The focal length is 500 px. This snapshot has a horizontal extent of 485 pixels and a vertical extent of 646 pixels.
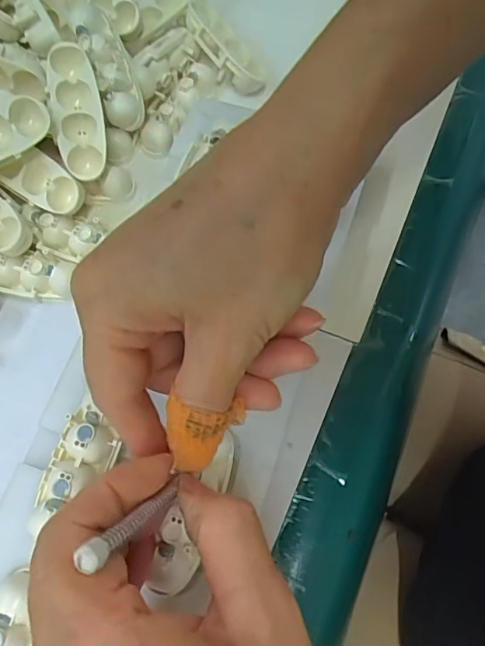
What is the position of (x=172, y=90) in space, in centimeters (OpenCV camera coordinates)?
(-3.9, -13.1, 28.4)

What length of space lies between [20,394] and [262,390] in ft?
0.418

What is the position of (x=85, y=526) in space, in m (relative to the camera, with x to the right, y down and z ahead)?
(-0.043, 0.055, 0.136)

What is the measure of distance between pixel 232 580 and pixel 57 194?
198 mm

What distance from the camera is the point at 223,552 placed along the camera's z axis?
144 millimetres

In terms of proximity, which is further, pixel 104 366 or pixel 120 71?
pixel 120 71

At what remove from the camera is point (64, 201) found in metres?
0.254

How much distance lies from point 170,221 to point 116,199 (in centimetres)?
14.4

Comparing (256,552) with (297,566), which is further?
(297,566)

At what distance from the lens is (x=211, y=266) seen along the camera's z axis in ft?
0.440

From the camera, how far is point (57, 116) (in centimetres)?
24.4

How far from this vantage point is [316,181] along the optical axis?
0.430 ft

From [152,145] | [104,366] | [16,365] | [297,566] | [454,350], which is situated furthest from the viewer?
[454,350]

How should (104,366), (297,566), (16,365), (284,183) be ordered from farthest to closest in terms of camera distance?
(16,365) > (297,566) > (104,366) > (284,183)

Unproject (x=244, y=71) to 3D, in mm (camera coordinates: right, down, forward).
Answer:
(1, -140, 279)

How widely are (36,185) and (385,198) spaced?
6.95 inches

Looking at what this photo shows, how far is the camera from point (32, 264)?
9.60 inches

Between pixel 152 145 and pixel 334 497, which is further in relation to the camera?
pixel 152 145

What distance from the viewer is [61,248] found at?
25.8cm

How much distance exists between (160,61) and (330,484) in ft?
0.771

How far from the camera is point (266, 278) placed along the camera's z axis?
138 millimetres

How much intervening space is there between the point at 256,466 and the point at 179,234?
0.415 ft

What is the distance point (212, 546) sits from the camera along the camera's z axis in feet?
0.479
